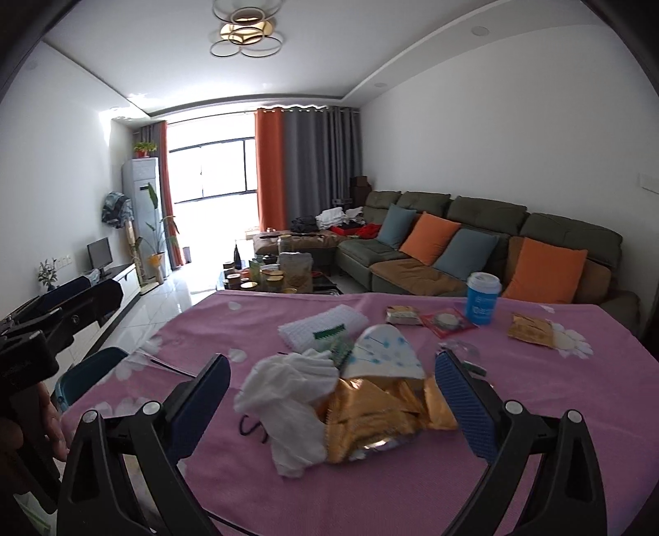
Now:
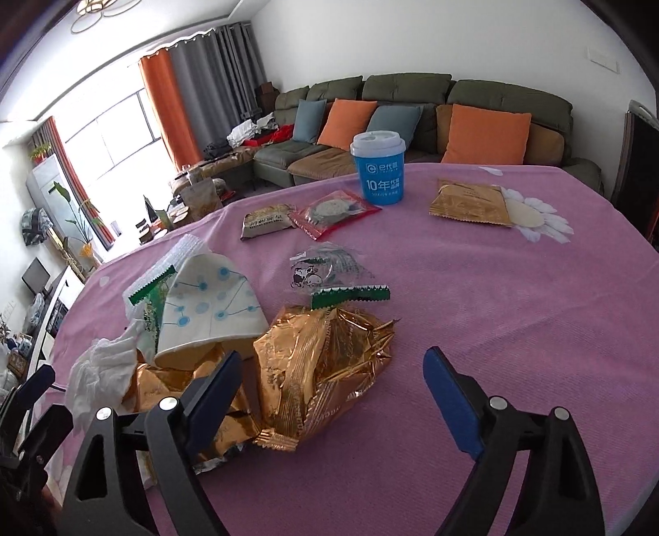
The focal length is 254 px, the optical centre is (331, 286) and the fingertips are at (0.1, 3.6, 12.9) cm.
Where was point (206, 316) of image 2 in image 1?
[391, 362]
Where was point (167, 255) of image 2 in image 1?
[328, 314]
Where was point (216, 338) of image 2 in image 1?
[402, 376]
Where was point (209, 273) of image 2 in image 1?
[391, 338]
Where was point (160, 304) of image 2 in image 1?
[343, 346]
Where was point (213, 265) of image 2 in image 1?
[392, 334]
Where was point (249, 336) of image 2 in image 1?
[420, 378]
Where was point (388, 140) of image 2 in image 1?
[492, 283]
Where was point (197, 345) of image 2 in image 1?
[388, 376]
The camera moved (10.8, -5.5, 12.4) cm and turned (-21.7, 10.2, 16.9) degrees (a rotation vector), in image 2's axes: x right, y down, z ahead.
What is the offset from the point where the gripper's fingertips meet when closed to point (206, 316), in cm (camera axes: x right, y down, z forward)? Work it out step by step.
Match in image 1: (391, 362)
Lens distortion: too large to triangulate
Depth by eye ≈ 15.6 cm
Right of the camera ≈ -8.5 cm
Down from the camera ≈ 2.0 cm
Offset = (right, down, depth) − fingertips = (-8.5, 2.0, 15.6) − (0.1, 3.6, 12.9) = (-8.6, -1.6, 2.7) cm
Between the fingers? no
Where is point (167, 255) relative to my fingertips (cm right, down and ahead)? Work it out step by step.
Match in image 1: (328, 314)
Lens distortion: too large to triangulate
Depth by eye ≈ 24.9 cm
Right of the camera ≈ -19.1 cm
Down from the camera ≈ -3.6 cm
Offset = (right, down, depth) − fingertips = (-19.1, -3.6, 24.9) − (0.1, 3.6, 12.9) = (-19.2, -7.2, 12.0) cm
Between the fingers? no
